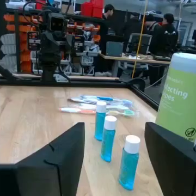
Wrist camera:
Looking at this wrist-camera photo, should the end effector go up or down to be pointed right at the tubes @ (109, 139)?
down
Determine if the end effector, advanced 3 in along its pointing direction, would still be short of the tubes @ (109, 139). Return a boolean.
true
